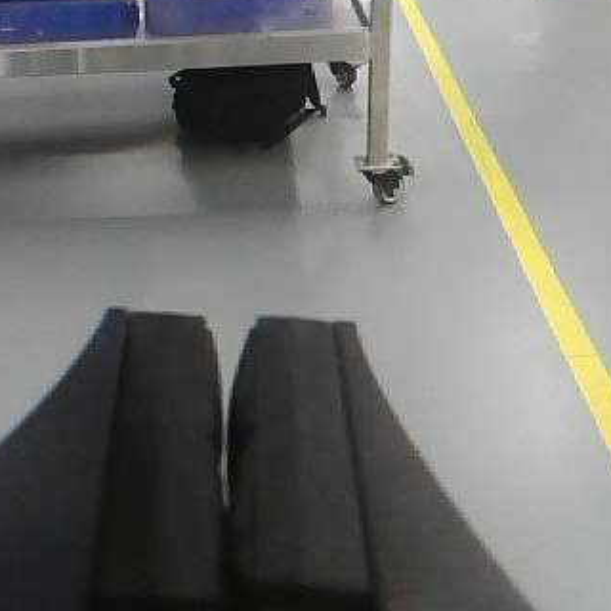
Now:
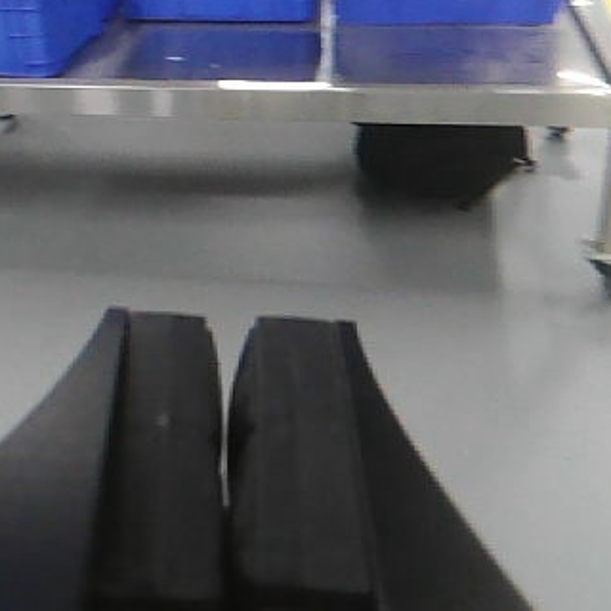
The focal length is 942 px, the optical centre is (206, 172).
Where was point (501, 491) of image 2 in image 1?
hidden
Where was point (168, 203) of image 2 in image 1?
[16, 170]
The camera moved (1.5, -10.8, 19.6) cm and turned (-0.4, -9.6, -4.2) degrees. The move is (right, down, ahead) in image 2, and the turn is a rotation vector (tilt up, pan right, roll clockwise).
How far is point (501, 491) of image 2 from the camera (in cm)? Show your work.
Same point in image 1: hidden, so can't triangulate
Depth ≈ 129.7 cm
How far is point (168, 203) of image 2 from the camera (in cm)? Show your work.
Same point in image 1: (16, 170)
Lens distortion: small
Corrected for the turn = (16, 170) rotated by (0.4, 9.6, 4.2) degrees = (177, 156)
Shift in y = 156 - 203 = -47 px
Pixels from centre = 156 - 172 = -16 px
Depth = (focal length * move down - pixels from centre * move ahead) / shift = (942 * (-10.8) - (-16) * 19.6) / (-47) = (-10173.6 - (-313.6)) / (-47) = -9860 / (-47) = 209.8 cm
